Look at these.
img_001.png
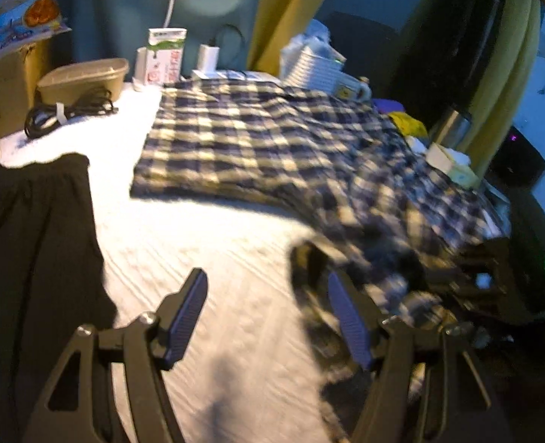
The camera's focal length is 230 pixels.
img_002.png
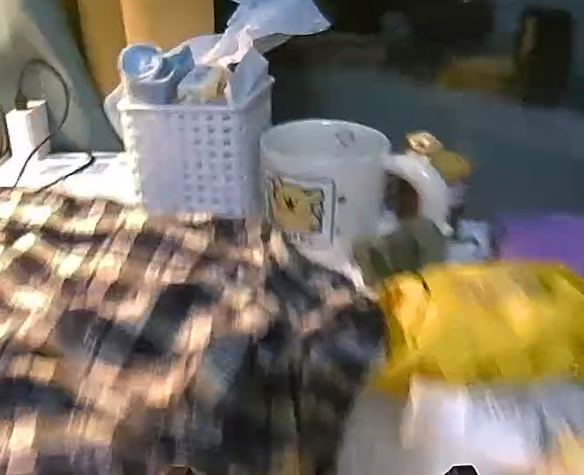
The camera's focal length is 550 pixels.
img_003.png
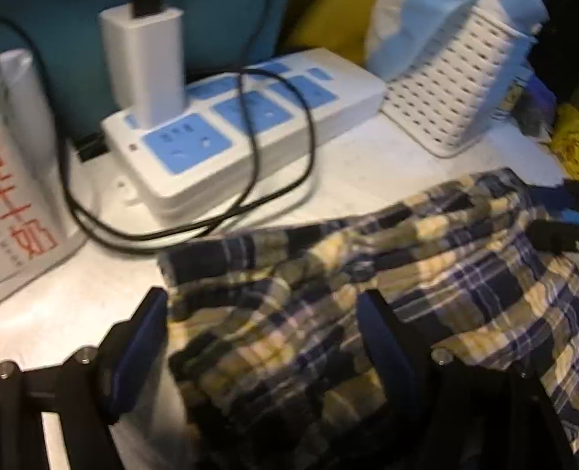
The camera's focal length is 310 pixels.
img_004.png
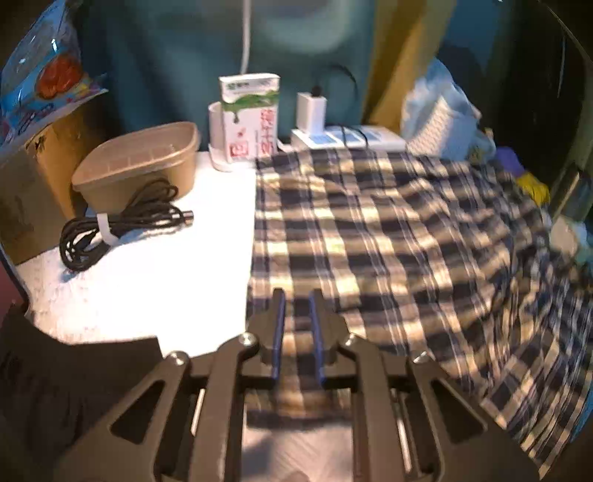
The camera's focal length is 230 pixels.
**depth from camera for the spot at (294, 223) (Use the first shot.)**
0.221 meters

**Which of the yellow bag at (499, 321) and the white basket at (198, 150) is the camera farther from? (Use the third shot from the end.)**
the white basket

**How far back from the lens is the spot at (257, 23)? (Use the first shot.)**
0.346 meters

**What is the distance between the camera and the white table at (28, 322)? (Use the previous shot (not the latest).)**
0.094 meters

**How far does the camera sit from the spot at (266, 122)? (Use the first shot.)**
0.318 meters

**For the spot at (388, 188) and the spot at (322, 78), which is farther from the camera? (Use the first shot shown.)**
the spot at (322, 78)

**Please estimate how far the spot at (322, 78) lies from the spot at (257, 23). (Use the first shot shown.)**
0.186 meters

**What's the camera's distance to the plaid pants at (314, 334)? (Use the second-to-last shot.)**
0.107 meters

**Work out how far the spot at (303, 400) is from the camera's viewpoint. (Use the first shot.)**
0.122 meters

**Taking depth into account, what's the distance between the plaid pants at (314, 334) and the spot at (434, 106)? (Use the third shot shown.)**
0.175 meters

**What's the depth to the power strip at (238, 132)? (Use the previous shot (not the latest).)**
0.144 meters

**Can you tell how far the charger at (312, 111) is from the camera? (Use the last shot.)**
0.285 meters

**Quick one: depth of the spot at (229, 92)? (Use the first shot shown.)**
0.347 meters

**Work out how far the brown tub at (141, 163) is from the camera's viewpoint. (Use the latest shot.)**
0.179 meters

